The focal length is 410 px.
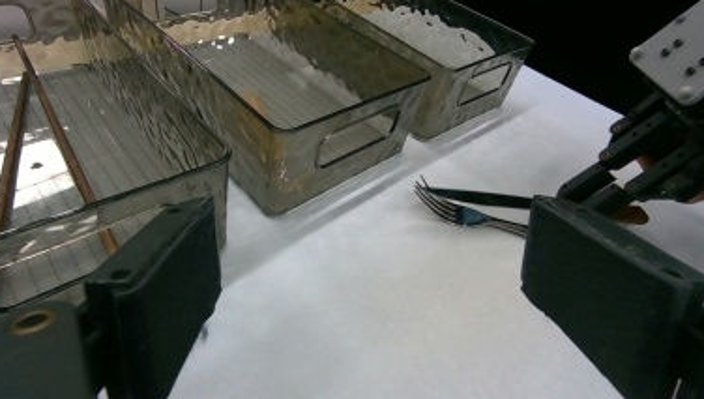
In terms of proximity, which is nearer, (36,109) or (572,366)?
(572,366)

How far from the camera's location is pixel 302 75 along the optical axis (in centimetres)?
42.9

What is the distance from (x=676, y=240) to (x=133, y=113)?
46.6 cm

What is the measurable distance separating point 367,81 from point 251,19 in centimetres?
18.3

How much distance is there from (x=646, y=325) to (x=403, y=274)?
0.674 ft

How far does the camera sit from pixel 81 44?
0.351 m

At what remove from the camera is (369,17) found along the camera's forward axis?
1.850 feet

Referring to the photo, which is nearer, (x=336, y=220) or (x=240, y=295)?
(x=240, y=295)

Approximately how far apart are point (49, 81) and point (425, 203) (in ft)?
1.112

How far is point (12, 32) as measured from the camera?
320 millimetres

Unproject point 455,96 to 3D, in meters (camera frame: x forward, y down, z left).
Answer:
(0.367, -0.093, -0.093)

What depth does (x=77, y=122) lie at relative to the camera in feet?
1.020

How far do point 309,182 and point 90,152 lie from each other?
164 mm

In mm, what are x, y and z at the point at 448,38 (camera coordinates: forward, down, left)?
(489, -195, -116)

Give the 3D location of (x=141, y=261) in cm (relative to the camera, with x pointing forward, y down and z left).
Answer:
(6.9, 1.1, 3.6)

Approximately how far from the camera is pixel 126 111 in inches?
12.90

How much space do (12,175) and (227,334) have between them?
0.185m

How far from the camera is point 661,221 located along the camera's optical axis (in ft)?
1.219

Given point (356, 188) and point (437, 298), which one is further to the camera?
point (356, 188)

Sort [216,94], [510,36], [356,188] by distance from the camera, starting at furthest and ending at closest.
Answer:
[510,36], [356,188], [216,94]

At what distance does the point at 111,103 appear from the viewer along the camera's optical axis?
33.3 cm

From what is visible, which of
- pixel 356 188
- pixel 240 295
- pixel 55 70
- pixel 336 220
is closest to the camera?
pixel 240 295

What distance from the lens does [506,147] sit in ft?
1.346
